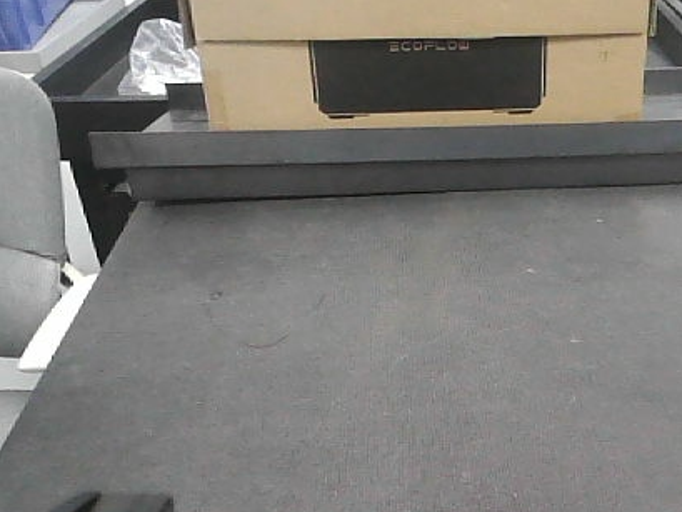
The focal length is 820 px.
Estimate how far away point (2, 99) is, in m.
1.03
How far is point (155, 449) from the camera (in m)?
0.58
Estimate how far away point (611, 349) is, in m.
0.67
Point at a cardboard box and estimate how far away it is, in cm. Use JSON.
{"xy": [419, 12], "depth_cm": 82.3}
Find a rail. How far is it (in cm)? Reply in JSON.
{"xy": [527, 159], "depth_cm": 89.2}
